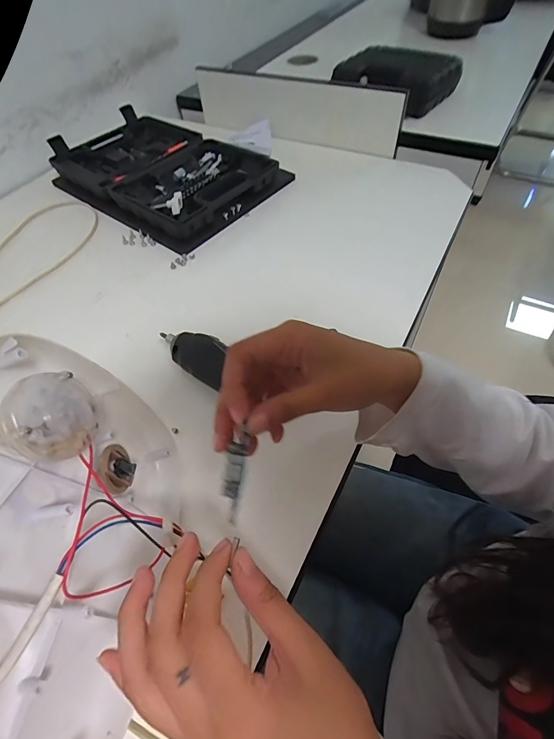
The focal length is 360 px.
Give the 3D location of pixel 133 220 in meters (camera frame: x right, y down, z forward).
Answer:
(-0.211, -0.220, 0.532)

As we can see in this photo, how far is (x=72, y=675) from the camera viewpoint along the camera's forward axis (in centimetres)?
21.4

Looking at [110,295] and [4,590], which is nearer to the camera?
[4,590]

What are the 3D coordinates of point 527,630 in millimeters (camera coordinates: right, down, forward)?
(155, 162, 224)

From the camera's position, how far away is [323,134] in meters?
0.660

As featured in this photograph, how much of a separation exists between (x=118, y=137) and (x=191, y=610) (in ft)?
2.534

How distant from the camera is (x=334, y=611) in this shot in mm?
453

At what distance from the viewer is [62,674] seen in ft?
0.688

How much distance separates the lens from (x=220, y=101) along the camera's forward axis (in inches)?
27.73

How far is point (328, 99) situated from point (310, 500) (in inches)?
25.75

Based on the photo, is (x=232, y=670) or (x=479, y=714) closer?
(x=232, y=670)

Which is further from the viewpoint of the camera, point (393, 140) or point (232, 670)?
point (393, 140)

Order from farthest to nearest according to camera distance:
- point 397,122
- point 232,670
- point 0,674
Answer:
point 397,122 > point 0,674 > point 232,670

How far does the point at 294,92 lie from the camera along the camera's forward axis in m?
0.641

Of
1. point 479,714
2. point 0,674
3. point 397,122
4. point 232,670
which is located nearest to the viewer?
point 232,670

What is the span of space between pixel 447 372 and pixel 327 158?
1.654 feet

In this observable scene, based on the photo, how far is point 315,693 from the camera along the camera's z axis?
16.3cm

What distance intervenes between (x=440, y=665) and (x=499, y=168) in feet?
7.366

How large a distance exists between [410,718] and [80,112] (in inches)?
38.35

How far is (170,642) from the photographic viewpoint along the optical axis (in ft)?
0.525

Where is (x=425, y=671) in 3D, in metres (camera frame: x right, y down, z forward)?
(0.129, 0.262, 0.314)

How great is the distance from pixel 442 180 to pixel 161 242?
0.429 meters

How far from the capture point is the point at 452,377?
0.254 meters
